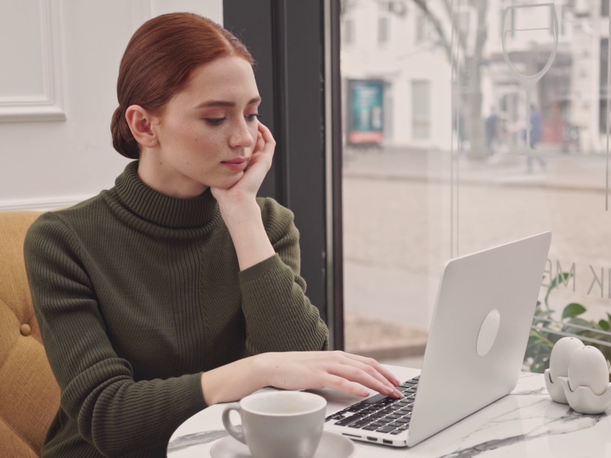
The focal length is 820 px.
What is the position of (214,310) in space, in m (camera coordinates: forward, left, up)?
(1.53, 0.17, -0.15)

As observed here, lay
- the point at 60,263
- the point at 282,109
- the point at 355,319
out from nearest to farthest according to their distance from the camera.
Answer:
the point at 60,263
the point at 282,109
the point at 355,319

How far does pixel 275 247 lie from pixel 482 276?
0.67 meters

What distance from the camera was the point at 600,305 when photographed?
6.30ft

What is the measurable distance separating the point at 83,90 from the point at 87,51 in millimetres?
101

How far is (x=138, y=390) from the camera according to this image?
1.28 m

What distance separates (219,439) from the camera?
104cm

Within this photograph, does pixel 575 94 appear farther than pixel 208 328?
Yes

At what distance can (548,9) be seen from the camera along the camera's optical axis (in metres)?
1.99

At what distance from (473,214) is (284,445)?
1.99 metres

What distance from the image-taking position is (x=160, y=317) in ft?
4.84

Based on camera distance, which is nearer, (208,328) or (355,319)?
(208,328)

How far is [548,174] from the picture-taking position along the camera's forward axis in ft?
7.24

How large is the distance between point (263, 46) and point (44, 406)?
1220mm

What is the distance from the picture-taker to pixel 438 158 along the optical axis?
2.83m

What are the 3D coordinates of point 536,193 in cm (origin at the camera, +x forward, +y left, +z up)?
(232, -66, 10)

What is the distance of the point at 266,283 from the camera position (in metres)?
1.46

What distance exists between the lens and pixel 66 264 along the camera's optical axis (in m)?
1.39

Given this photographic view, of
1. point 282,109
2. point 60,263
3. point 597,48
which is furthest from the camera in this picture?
point 282,109

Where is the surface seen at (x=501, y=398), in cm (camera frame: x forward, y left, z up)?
(122, -30, -26)

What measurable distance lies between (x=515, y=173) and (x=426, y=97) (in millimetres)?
1252

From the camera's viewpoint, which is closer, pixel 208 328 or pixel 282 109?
pixel 208 328

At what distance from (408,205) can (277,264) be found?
6198 millimetres
